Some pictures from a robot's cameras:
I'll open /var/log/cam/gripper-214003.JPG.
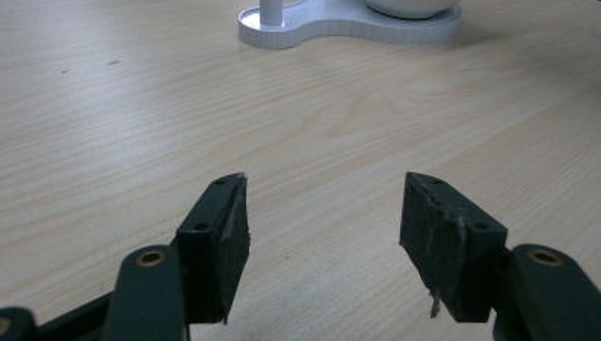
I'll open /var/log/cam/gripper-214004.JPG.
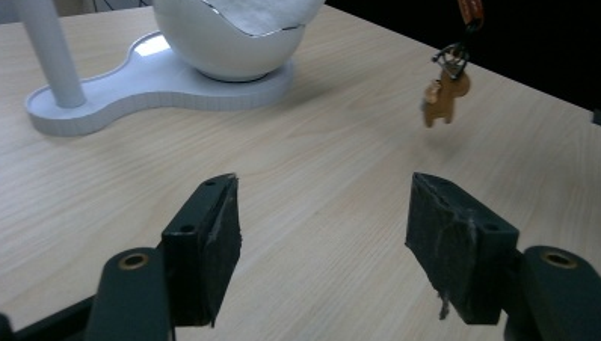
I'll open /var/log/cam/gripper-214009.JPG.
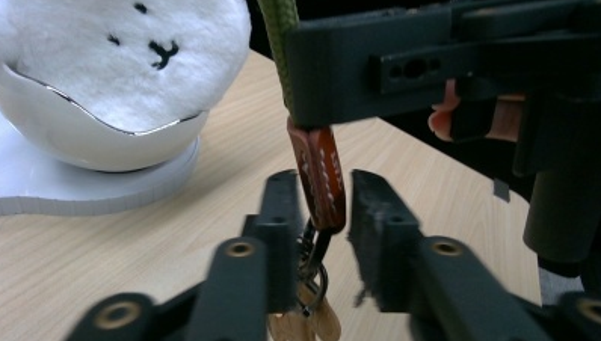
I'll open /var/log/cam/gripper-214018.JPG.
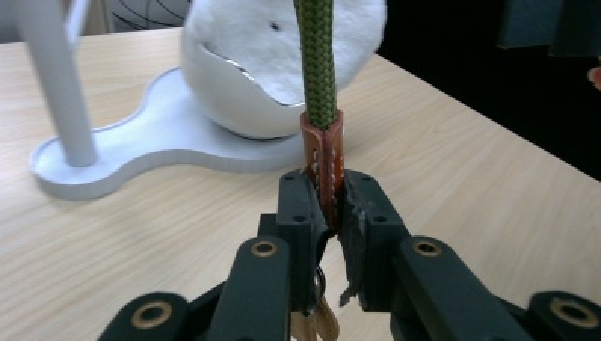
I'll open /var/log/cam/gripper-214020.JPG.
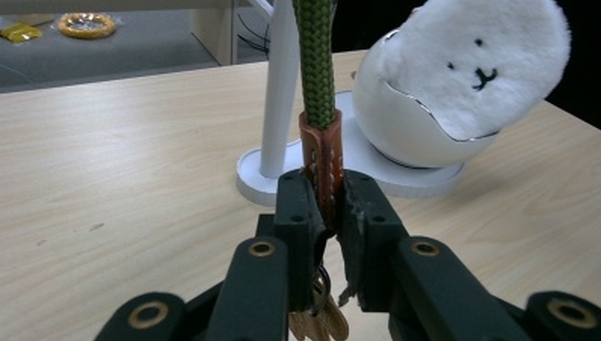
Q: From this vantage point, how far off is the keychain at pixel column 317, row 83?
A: 76 millimeters
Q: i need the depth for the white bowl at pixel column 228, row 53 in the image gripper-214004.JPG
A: 265 millimeters
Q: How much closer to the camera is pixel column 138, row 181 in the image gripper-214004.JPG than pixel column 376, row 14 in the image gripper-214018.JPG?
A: 38 millimeters
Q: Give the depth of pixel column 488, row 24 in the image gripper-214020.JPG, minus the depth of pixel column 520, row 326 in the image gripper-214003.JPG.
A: 189 millimeters
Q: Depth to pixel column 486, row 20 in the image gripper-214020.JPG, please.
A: 249 millimeters
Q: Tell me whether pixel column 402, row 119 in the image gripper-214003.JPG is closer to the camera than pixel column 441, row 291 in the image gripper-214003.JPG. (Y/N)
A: N
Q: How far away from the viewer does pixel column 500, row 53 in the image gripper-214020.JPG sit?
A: 261 millimeters
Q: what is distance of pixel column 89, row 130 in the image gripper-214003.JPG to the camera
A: 193 millimeters
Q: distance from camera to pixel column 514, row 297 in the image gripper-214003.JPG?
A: 64 millimeters
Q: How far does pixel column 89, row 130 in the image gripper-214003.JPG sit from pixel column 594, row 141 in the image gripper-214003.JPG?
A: 332 millimeters
